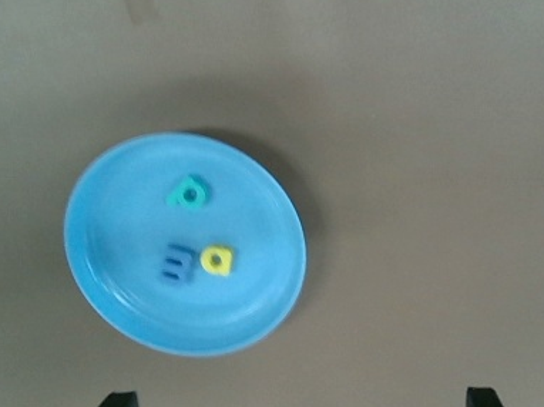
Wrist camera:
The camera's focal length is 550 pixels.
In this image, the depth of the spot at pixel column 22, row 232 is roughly 50.5 cm.
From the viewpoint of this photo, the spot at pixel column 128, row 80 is 44.4 cm away.
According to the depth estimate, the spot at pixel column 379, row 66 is 41.2 cm from the camera.
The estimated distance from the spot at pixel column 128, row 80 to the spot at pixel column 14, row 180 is 13.5 cm.
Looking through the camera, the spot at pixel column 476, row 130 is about 41.9 cm away.
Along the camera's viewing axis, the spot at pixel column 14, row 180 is 48.8 cm out.
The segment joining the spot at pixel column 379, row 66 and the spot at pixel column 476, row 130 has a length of 9.2 cm.
